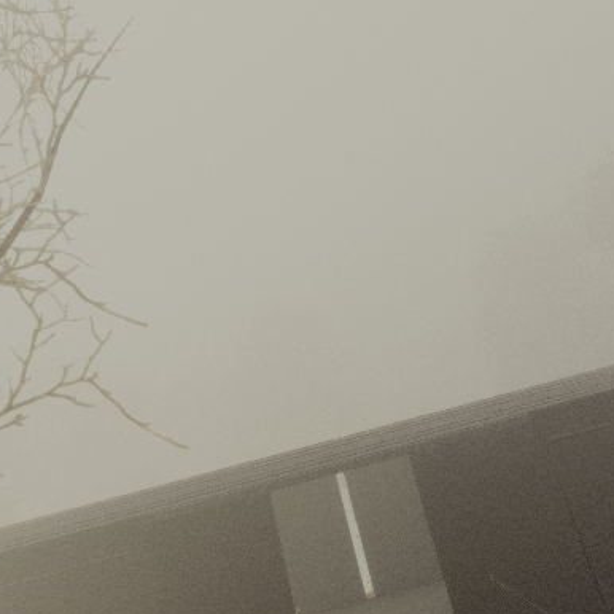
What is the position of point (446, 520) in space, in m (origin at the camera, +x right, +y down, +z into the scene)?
(2.59, 3.92, 9.97)

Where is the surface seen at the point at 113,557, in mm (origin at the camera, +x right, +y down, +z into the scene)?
(-3612, 4615, 10062)

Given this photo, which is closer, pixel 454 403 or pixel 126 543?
pixel 126 543

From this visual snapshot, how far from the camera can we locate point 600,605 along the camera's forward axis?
31.8 feet

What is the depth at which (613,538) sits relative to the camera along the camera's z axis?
984cm

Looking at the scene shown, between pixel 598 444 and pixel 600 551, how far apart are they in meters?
1.84

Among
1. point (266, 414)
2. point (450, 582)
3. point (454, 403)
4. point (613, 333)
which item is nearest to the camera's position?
point (450, 582)

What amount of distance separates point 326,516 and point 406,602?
8.17 ft

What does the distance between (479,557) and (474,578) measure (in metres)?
0.35

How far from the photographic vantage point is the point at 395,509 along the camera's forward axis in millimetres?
13254

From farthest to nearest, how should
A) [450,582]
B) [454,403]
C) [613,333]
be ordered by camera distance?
[454,403]
[613,333]
[450,582]

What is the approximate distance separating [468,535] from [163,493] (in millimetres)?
6116

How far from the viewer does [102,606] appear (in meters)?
9.98

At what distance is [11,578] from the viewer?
10.1 m

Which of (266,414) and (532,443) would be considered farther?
(266,414)

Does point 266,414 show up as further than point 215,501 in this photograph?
Yes
